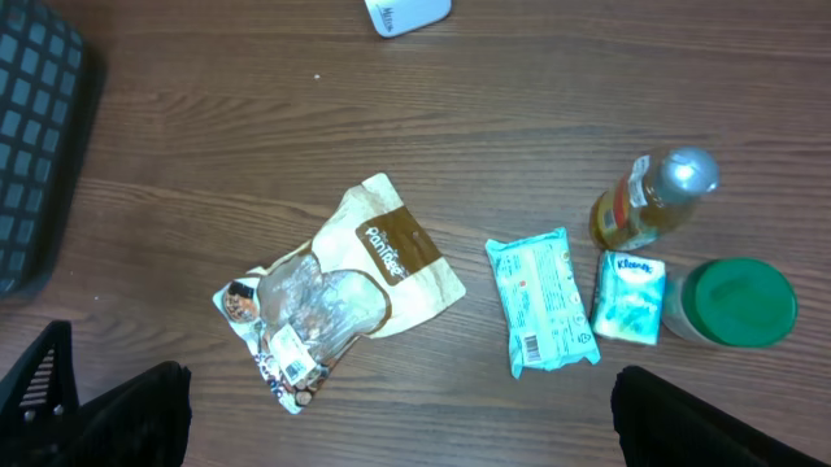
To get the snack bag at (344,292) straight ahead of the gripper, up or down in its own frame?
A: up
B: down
B: down

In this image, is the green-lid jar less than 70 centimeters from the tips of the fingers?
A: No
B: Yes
B: Yes

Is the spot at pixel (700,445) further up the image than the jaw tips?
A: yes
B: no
B: no

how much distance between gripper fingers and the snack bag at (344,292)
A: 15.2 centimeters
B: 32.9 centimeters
B: 32.9 centimeters

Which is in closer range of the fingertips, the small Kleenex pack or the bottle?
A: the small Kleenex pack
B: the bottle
B: the bottle

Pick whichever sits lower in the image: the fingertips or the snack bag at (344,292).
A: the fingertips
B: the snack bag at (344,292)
A: the fingertips

